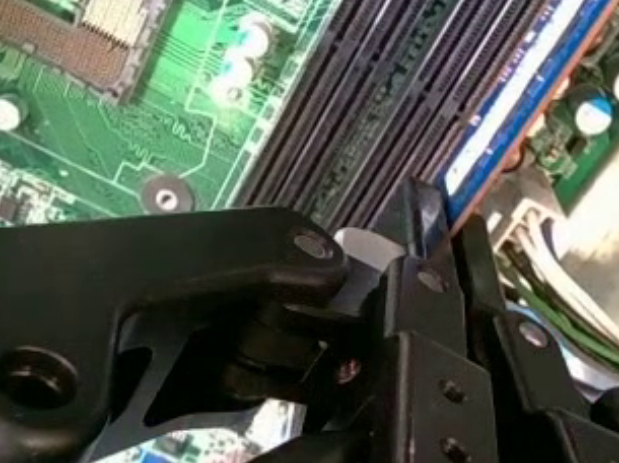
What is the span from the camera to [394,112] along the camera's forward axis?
0.554ft

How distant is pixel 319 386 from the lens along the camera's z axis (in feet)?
0.368

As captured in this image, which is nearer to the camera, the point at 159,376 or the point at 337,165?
the point at 159,376

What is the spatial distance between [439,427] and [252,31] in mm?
105

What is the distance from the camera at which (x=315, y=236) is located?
0.382 feet

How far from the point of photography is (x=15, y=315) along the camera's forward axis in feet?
0.252

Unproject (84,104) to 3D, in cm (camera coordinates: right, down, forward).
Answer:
(-4.8, -2.7, 18.0)

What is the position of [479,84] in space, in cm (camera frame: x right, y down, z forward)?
(3.5, -3.0, 16.3)

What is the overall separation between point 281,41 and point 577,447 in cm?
10.9

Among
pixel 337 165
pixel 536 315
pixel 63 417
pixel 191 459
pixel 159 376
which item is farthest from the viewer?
pixel 191 459

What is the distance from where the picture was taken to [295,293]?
0.348ft

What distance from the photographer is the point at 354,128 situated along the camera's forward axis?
17.2cm

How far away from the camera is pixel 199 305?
0.095 meters

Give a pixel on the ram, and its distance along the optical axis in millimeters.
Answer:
[561,37], 151 millimeters

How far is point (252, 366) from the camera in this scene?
0.110m

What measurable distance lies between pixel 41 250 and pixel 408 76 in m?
0.098

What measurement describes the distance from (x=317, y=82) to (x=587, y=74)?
2.20 inches
